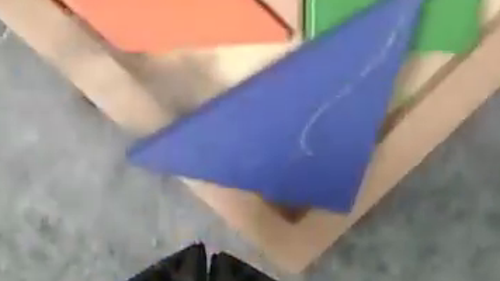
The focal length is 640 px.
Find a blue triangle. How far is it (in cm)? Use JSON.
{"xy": [288, 136], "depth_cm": 13.2}
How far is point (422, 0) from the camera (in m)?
0.122
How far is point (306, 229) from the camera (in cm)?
14.0
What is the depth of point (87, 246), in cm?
15.0
